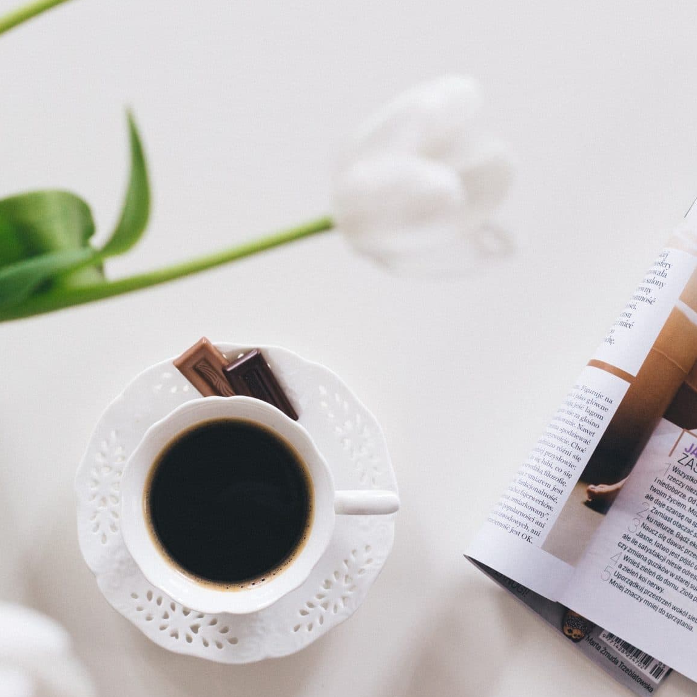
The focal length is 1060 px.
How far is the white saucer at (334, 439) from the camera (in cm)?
59.0
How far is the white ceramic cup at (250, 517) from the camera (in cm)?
54.5
